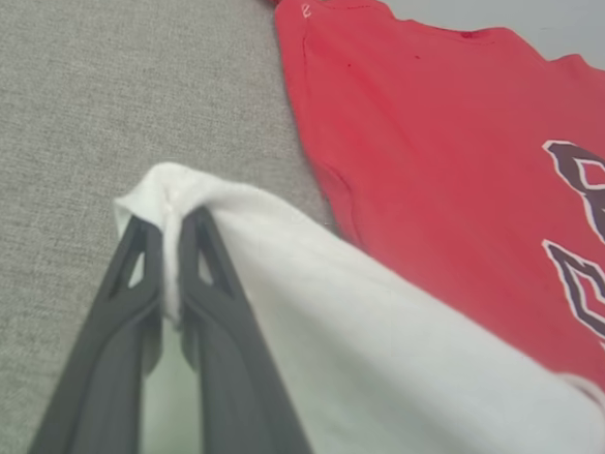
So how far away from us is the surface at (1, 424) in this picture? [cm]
11.3 cm
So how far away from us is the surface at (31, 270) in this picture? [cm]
13.8 cm
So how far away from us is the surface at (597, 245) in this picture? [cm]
24.9 cm
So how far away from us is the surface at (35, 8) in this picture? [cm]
22.6 cm
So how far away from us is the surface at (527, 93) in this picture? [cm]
34.7 cm
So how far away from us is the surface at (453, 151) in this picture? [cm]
25.9 cm
